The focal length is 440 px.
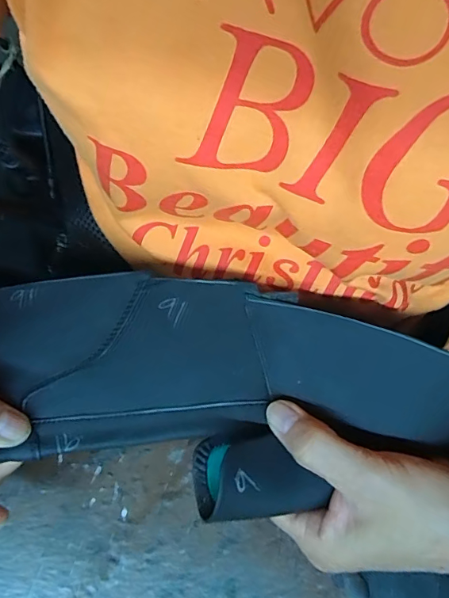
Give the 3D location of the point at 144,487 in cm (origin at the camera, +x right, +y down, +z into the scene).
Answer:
(-4.7, 11.1, 25.5)

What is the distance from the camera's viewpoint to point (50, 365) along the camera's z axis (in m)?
0.220

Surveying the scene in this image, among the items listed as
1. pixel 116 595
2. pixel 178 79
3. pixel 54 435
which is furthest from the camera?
pixel 116 595

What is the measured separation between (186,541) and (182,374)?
99 millimetres

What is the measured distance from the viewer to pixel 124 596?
0.238m

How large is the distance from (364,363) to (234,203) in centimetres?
10.4

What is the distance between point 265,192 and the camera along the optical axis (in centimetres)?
20.4

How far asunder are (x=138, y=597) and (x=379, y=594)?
14.0 cm

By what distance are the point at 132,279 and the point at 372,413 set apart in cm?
14.1

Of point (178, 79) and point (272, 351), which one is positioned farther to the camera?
point (272, 351)

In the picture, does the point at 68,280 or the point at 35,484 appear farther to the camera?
the point at 35,484

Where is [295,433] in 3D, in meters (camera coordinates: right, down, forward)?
(0.033, 0.064, 0.206)

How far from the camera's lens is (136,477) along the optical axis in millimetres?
257

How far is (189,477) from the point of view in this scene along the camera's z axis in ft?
0.838

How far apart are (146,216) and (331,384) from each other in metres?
0.135

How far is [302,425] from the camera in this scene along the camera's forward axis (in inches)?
8.11

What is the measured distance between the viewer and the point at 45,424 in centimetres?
21.5

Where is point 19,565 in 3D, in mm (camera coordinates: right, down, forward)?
(-116, 151, 243)

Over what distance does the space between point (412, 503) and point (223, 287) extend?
13.2 cm

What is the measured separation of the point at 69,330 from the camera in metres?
0.226

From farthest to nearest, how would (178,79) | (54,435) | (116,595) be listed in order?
(116,595) → (54,435) → (178,79)

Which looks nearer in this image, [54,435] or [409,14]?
[409,14]

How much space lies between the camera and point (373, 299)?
0.256 m
